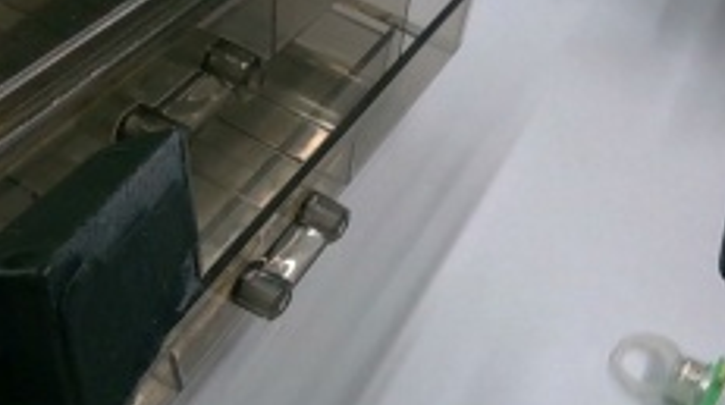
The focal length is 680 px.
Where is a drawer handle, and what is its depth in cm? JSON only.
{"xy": [274, 274], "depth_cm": 15.1}
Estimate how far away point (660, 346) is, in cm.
22.3
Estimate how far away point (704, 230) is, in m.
0.259
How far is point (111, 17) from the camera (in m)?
0.122
